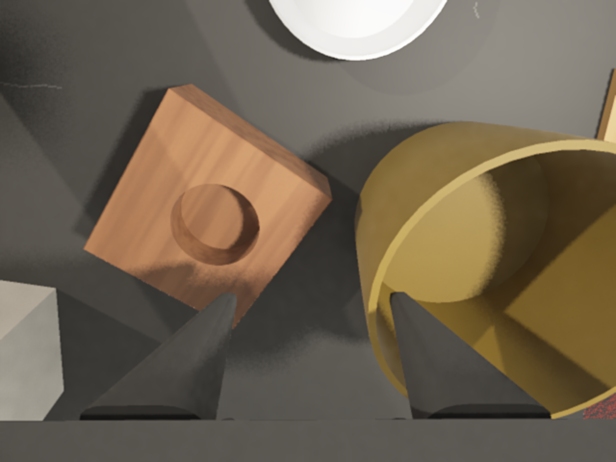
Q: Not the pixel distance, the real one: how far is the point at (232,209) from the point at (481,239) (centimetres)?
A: 12 cm
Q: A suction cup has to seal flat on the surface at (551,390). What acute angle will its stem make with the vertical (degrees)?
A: 87 degrees
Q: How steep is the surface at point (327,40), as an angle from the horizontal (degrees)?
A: 58 degrees
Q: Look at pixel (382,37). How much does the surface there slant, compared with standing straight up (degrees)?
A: 34 degrees
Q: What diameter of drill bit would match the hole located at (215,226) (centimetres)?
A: 3 cm
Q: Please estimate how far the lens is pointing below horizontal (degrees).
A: 66 degrees
